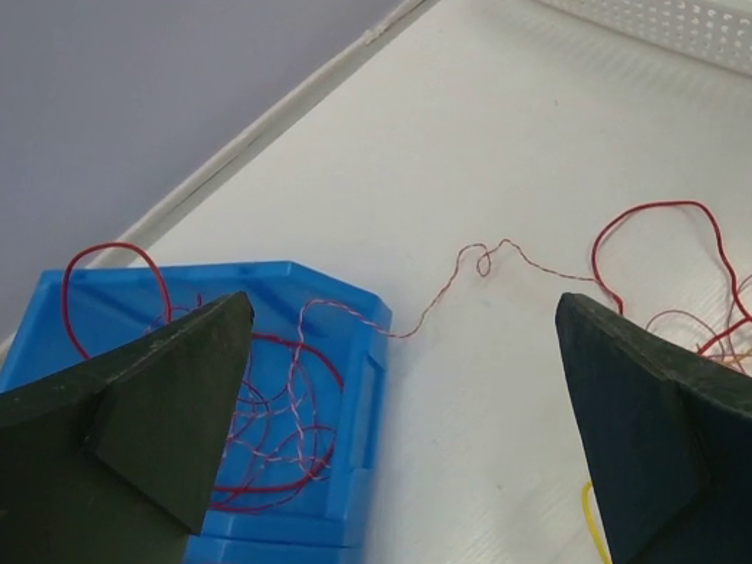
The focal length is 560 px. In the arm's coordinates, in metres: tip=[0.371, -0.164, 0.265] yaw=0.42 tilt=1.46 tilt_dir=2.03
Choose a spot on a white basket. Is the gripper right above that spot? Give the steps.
White basket: pixel (735, 17)
Going straight down, the gripper lands at: (535, 472)
Gap right in the picture ≈ 0.176 m
Gap up in the picture ≈ 0.267 m
Picture right, in the arm's axes = (cos(yaw), sin(yaw)) = (cos(0.42), sin(0.42)) = (0.913, 0.408)
Picture up, in the arm's axes = (-sin(yaw), cos(yaw)) = (-0.408, 0.913)
Move = gap right × picture right + gap up × picture up = 0.176 × (0.913, 0.408) + 0.267 × (-0.408, 0.913) = (0.052, 0.316) m
New position = tip + move = (0.371, -0.164) + (0.052, 0.316) = (0.423, 0.152) m
Length of the move = √(0.052² + 0.316²) = 0.320 m
Lined up (within 0.02 m)? 0.320 ≥ 0.02, so no
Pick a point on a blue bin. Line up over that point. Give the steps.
Blue bin: pixel (115, 305)
Going straight down, the gripper lands at: (535, 472)
Gap right in the picture ≈ -0.288 m
Gap up in the picture ≈ 0.118 m
Picture right, in the arm's axes = (cos(yaw), sin(yaw)) = (cos(0.42), sin(0.42)) = (0.913, 0.408)
Picture up, in the arm's axes = (-sin(yaw), cos(yaw)) = (-0.408, 0.913)
Move = gap right × picture right + gap up × picture up = -0.288 × (0.913, 0.408) + 0.118 × (-0.408, 0.913) = (-0.311, -0.010) m
New position = tip + move = (0.371, -0.164) + (-0.311, -0.010) = (0.060, -0.174) m
Length of the move = √((-0.311)² + (-0.010)²) = 0.311 m
Lined up before moving (within 0.02 m)? 0.311 ≥ 0.02, so no
